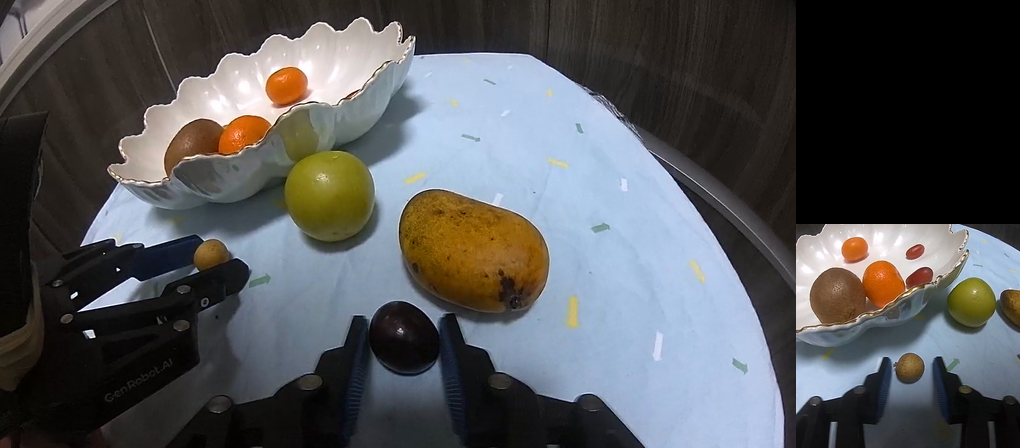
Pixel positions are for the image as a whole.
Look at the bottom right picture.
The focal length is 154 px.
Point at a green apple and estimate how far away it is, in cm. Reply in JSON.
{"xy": [971, 301], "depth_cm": 12.0}
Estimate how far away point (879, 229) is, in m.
0.245
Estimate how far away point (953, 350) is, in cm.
13.3
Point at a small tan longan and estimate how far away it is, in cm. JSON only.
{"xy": [909, 367], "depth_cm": 10.8}
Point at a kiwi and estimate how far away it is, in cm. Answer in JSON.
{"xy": [838, 298], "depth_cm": 10.5}
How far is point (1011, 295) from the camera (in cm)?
13.8
